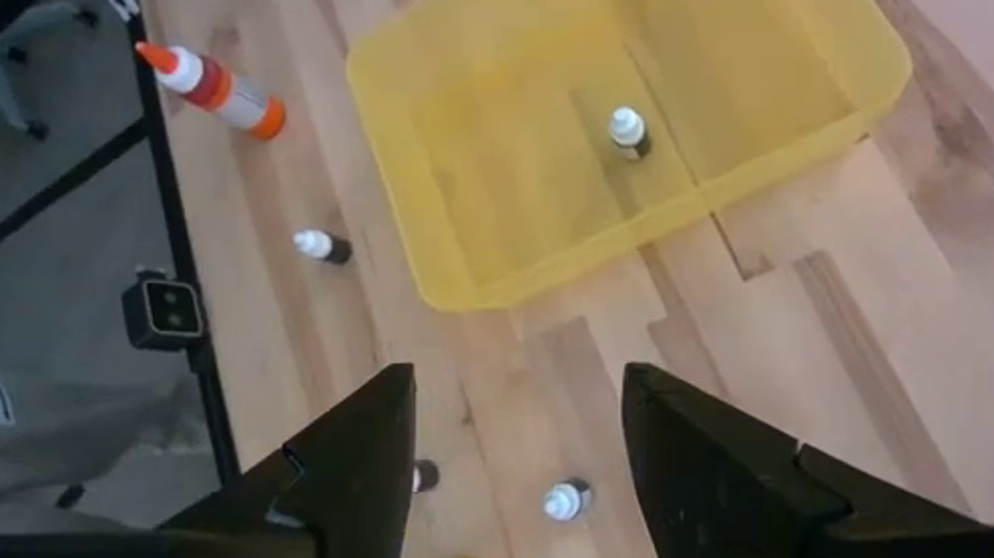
Is the small bottle at (189,73) to the gripper's left or to its right?
(A) left (B) right
Answer:
(A) left
